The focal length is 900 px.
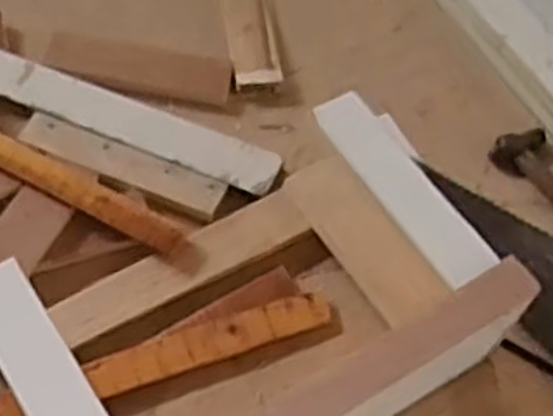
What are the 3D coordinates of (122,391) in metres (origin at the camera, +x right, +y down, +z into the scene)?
(-0.129, 0.154, 0.740)

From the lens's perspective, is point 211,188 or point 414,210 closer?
point 414,210

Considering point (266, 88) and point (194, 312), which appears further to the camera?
point (266, 88)

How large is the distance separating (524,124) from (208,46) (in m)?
0.333

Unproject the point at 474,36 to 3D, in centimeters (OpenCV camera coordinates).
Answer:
(21.0, -18.3, 98.6)

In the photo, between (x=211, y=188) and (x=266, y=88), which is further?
(x=266, y=88)

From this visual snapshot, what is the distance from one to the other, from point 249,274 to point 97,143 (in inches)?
7.99

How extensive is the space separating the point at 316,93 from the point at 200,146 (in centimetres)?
14.8

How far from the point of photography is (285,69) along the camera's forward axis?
0.957m

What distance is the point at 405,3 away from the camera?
1.026m

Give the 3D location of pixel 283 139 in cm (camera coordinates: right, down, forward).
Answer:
(0.6, -6.8, 89.8)

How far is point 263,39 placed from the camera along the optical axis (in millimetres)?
959

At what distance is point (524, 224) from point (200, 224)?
30.1 centimetres

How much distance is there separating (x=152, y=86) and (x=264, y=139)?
131 millimetres

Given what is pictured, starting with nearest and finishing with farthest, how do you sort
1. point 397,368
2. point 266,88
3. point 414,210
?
1. point 397,368
2. point 414,210
3. point 266,88

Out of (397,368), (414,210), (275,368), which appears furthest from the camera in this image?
(275,368)

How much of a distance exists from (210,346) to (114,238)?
128 mm

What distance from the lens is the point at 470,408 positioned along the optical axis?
76.1 cm

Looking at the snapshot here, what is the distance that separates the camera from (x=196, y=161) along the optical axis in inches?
33.64

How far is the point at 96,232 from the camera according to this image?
0.787 meters

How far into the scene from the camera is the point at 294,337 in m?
0.779

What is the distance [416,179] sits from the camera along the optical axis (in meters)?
0.721

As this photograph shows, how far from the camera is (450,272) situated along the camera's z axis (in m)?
0.683
